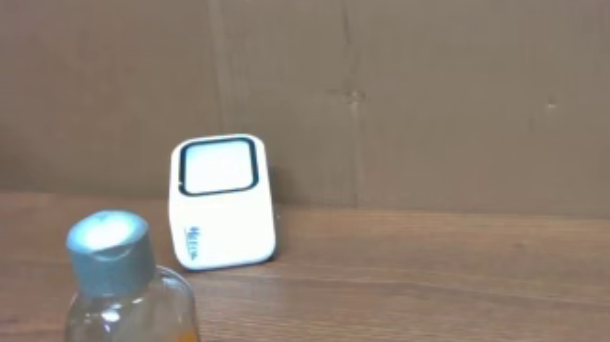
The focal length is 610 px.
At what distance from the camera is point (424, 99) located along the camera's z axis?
596mm

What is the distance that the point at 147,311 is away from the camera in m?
0.250

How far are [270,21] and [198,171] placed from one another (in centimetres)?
17.0

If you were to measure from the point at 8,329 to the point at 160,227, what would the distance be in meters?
0.198

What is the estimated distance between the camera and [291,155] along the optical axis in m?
0.667

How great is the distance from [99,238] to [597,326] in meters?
0.349

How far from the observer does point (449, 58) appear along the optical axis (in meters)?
0.574

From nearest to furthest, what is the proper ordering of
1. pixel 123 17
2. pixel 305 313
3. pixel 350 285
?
pixel 305 313 → pixel 350 285 → pixel 123 17

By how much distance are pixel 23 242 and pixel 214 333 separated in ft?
0.976

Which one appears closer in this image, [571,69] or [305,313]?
[305,313]

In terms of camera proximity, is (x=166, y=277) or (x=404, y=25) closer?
(x=166, y=277)

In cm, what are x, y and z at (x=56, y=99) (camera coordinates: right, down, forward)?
(-28.7, -8.1, 74.4)

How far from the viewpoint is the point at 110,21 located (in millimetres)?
683

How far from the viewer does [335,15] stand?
59.7 cm

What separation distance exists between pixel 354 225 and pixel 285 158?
0.113m

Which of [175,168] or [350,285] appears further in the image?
[175,168]

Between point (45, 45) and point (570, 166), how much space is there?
0.583 m

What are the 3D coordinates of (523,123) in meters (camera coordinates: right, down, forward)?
(0.211, -0.046, 0.570)

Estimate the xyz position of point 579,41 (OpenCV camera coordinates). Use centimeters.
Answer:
(24.6, -11.6, 53.0)

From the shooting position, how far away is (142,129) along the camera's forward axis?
28.34 inches

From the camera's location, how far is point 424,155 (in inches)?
24.23

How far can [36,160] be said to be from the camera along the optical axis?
790 millimetres

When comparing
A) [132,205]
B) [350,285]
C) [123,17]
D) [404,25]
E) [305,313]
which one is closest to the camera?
[305,313]
